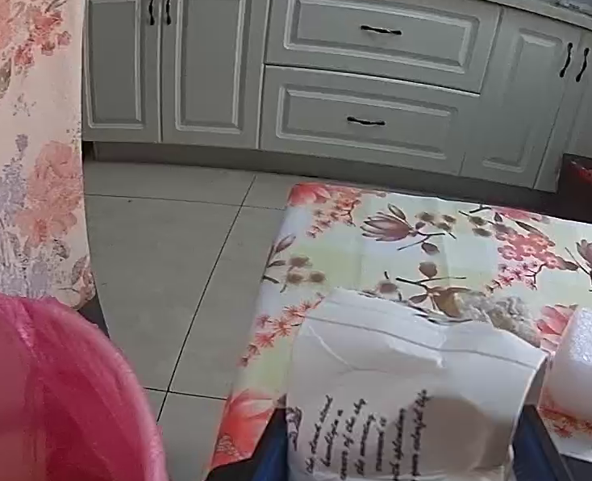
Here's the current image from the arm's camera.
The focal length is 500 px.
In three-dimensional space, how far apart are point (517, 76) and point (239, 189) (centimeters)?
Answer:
102.0cm
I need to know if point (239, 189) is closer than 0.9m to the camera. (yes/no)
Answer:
No
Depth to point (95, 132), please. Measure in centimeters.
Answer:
182.1cm
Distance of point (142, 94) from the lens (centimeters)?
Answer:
171.3cm
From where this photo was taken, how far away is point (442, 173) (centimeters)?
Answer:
171.6cm
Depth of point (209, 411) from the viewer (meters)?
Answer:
0.983m
